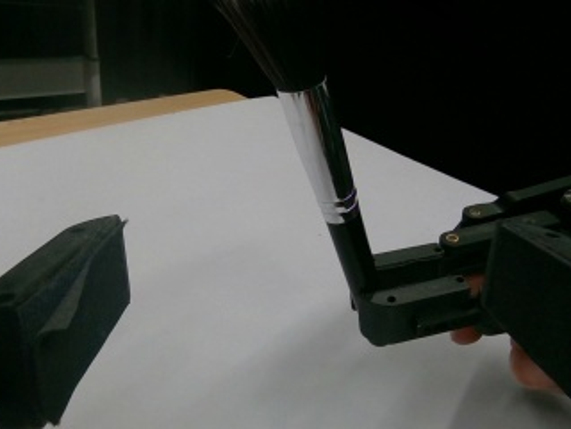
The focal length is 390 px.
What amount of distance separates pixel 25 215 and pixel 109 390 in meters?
0.158

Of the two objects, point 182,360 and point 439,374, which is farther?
point 439,374

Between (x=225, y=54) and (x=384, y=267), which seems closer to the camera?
(x=384, y=267)

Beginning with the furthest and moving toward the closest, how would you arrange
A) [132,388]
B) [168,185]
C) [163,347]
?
[168,185]
[163,347]
[132,388]

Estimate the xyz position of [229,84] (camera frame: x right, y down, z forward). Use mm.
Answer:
(-218, -500, 1488)

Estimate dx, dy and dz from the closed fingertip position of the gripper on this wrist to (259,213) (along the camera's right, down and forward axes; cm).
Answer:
(-2.7, -0.8, 22.4)

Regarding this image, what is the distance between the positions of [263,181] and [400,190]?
0.514ft

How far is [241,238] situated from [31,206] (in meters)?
0.160

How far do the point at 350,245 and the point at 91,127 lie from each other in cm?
40.6

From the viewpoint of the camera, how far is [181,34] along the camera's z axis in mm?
1947

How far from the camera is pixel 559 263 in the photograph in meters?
0.075

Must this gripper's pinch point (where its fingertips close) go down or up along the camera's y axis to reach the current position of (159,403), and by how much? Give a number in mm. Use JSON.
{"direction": "down", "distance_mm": 84}

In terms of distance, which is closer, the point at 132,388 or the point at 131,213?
the point at 132,388

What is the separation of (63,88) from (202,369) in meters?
1.726

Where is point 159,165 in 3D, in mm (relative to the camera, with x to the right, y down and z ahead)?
(-121, -47, 368)

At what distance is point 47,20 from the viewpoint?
1410 millimetres

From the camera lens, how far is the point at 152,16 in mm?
1789

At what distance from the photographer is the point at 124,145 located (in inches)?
15.17

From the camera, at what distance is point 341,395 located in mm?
211

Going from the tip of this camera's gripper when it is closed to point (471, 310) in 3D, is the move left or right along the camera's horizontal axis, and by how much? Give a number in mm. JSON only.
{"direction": "right", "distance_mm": 65}

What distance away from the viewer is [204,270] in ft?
0.873

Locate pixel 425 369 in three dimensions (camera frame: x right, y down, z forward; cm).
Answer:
(8.5, 9.4, 23.9)

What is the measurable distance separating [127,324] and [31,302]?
175 millimetres

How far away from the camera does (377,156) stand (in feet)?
1.646

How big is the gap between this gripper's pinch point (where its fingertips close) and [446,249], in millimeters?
83

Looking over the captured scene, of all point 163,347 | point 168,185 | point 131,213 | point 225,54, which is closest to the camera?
point 163,347

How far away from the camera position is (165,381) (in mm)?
195
